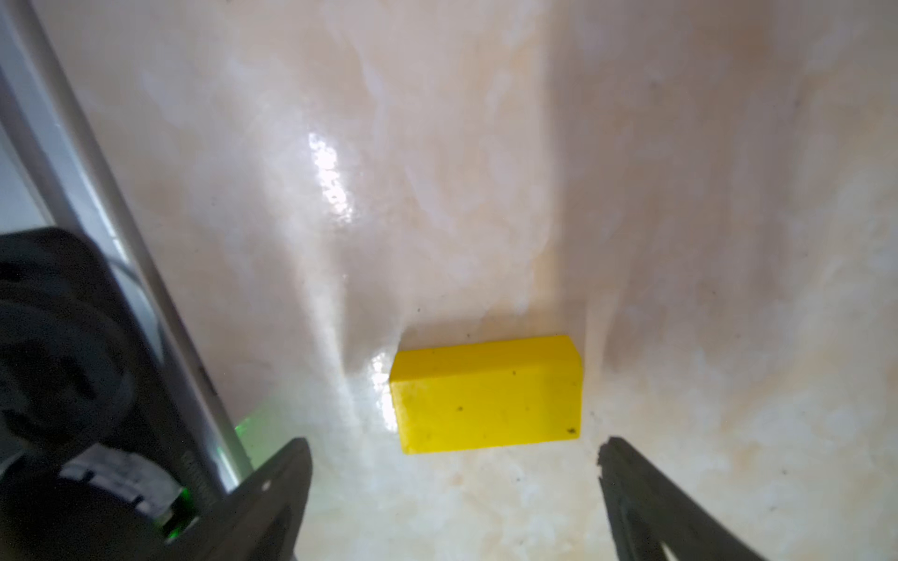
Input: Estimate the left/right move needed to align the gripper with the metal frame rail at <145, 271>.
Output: left: 101 mm
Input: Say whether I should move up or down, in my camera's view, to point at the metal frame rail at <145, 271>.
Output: up
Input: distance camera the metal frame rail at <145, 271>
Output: about 103 mm
